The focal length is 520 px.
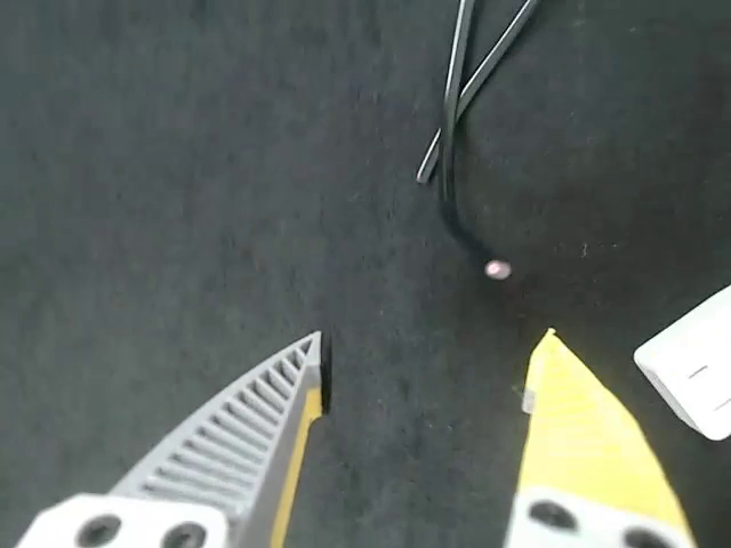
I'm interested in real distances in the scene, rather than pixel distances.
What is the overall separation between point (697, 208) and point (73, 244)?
0.723 ft

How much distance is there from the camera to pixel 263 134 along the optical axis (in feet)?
0.617

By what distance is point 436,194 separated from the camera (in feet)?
0.589

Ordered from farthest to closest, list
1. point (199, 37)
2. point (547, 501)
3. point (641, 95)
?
point (199, 37)
point (641, 95)
point (547, 501)

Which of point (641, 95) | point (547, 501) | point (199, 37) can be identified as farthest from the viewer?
point (199, 37)

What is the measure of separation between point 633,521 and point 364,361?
0.119m

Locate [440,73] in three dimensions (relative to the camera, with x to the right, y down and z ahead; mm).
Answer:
(30, -66, 179)

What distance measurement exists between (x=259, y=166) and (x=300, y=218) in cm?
2.4

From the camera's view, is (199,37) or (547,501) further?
(199,37)

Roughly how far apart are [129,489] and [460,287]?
125 millimetres

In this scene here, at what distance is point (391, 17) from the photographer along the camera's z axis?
181 millimetres

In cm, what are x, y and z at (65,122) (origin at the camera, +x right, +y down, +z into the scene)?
(-11.0, -5.5, 19.9)

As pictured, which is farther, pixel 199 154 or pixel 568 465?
pixel 199 154

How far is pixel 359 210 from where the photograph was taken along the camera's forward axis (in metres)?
0.184

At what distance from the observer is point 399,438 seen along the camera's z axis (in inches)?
7.22

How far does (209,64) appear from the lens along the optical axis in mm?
191

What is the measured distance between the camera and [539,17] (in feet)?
0.570

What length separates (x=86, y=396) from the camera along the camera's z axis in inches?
7.87

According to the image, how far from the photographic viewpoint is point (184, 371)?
19.4 centimetres

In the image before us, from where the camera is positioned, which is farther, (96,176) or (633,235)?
(96,176)

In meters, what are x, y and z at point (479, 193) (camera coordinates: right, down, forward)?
(0.043, -0.025, 0.178)

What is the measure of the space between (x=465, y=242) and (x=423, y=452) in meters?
0.075

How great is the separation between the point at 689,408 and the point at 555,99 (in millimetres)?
104
